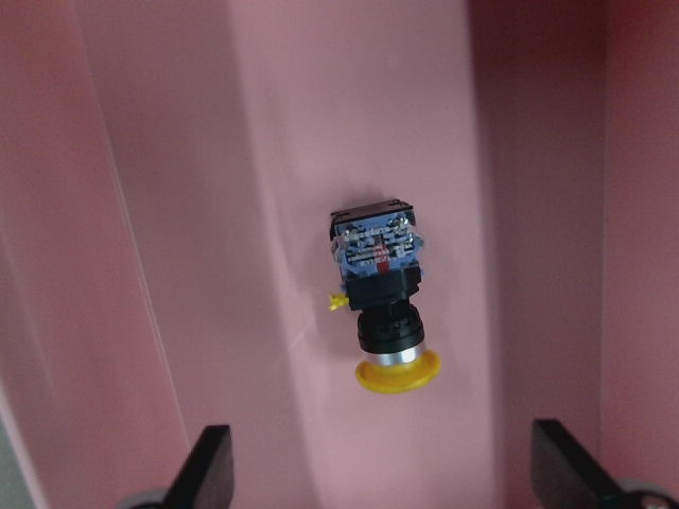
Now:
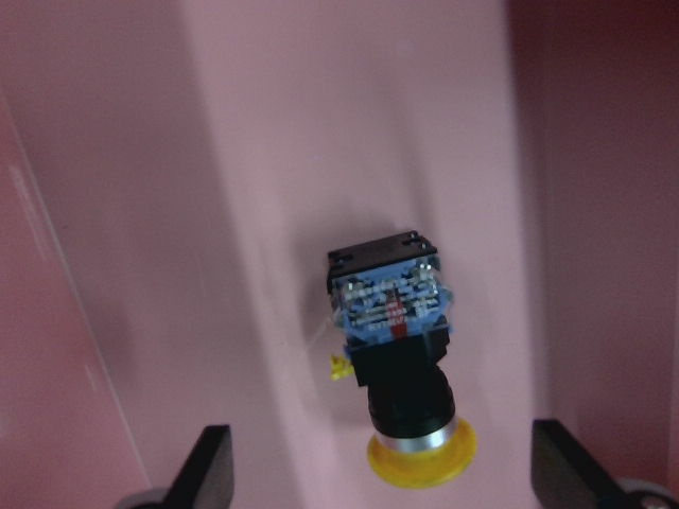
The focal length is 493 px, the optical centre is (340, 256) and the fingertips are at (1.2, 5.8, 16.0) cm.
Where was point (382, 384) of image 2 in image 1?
[369, 311]
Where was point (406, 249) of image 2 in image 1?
[390, 207]
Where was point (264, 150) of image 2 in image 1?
[286, 132]
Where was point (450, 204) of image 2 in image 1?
[425, 180]
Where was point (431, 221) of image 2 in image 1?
[410, 193]
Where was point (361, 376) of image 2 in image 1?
[353, 304]
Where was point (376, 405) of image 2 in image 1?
[364, 329]
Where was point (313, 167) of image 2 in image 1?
[323, 147]
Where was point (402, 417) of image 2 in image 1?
[383, 337]
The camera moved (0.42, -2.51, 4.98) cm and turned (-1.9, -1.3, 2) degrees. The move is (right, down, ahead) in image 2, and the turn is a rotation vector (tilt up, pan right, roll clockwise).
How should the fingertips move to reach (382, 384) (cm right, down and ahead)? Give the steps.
Same point in image 1: (369, 311)
Lens distortion: small
With the camera's turn undone = (369, 311) rotated by (1.9, 1.3, -2) degrees = (382, 293)
Shift in y = 293 - 384 = -91 px
Pixels from centre = 293 - 256 = 37 px
Depth = (focal length * move down - pixels from centre * move ahead) / shift = (493 * (-2.51) - 37 * 4.98) / (-91) = (-1237.43 - 184.26) / (-91) = -1421.69 / (-91) = 15.6 cm
Right of the camera = (x - centre x) * depth / focal length = (382 - 340) * 15.6 / 493 = 1.3 cm
Down from the camera = (y - centre y) * depth / focal length = (384 - 256) * 15.6 / 493 = 4.1 cm
From the fingertips = (right, down, depth) - fingertips = (1.3, 4.1, 15.6) - (1.2, 5.8, 16.0) = (0.1, -1.7, -0.4) cm
Between the fingers? maybe
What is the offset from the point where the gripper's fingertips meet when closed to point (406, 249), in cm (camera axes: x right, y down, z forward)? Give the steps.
Same point in image 1: (390, 207)
Lens distortion: small
With the camera's turn undone = (390, 207) rotated by (1.9, 1.3, -2) degrees = (400, 188)
Shift in y = 188 - 249 = -61 px
Pixels from centre = 188 - 256 = -68 px
Depth = (focal length * move down - pixels from centre * move ahead) / shift = (493 * (-2.51) - (-68) * 4.98) / (-61) = (-1237.43 - (-338.64)) / (-61) = -898.79 / (-61) = 14.7 cm
Right of the camera = (x - centre x) * depth / focal length = (406 - 340) * 14.7 / 493 = 2.0 cm
Down from the camera = (y - centre y) * depth / focal length = (249 - 256) * 14.7 / 493 = -0.2 cm
From the fingertips = (right, down, depth) - fingertips = (2.0, -0.2, 14.7) - (1.2, 5.8, 16.0) = (0.8, -6.0, -1.3) cm
Between the fingers? no
